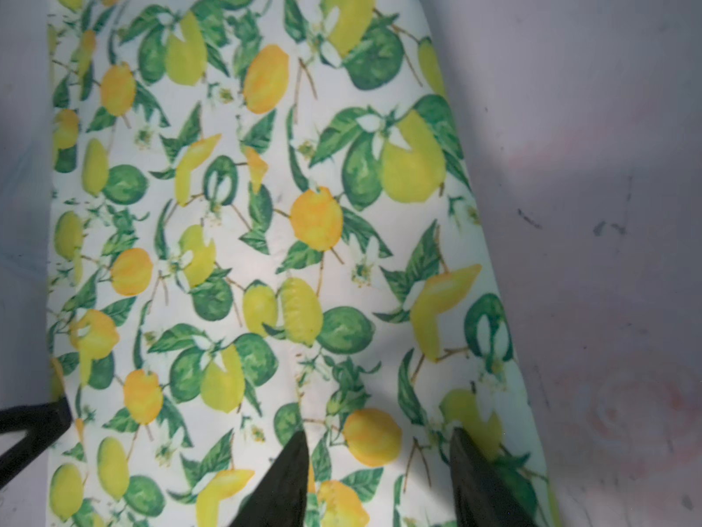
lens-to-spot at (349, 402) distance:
0.114 m
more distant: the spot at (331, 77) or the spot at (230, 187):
the spot at (230, 187)
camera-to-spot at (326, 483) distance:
0.115 m
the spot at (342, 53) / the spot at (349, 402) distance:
0.123 m
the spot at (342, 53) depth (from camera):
0.114 m
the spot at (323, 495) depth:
0.116 m
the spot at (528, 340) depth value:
0.101 m
